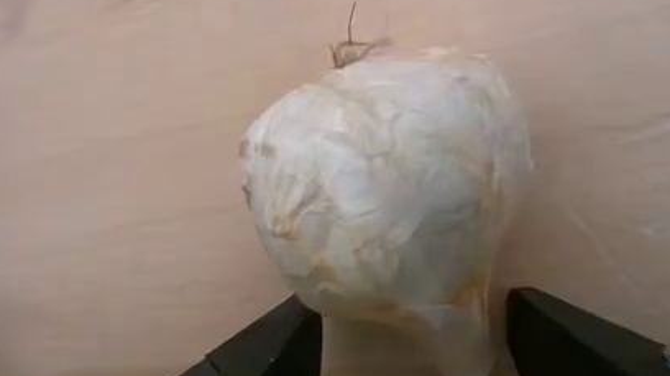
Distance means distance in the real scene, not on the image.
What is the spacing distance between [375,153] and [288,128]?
1.3cm

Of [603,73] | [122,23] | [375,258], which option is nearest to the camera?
[375,258]

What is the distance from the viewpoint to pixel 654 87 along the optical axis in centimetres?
9.3

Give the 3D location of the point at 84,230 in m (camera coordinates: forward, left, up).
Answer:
(0.125, 0.058, -0.010)

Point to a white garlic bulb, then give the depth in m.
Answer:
(385, 204), 0.068 m

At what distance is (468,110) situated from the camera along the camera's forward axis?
7.4 cm

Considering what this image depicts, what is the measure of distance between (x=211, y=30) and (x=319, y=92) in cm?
4.9

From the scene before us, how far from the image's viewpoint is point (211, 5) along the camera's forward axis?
0.115 meters

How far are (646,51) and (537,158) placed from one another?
0.026 meters

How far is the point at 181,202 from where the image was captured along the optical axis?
0.389 ft

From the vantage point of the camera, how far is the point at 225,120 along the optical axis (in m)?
0.115

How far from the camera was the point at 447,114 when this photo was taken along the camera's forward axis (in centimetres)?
7.2

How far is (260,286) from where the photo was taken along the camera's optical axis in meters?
0.115

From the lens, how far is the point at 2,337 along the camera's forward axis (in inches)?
5.24

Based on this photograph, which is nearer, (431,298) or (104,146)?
(431,298)

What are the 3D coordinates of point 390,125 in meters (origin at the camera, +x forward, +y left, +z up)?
(0.070, -0.007, 0.008)

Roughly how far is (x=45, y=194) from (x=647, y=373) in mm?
127

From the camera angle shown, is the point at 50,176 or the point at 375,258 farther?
the point at 50,176
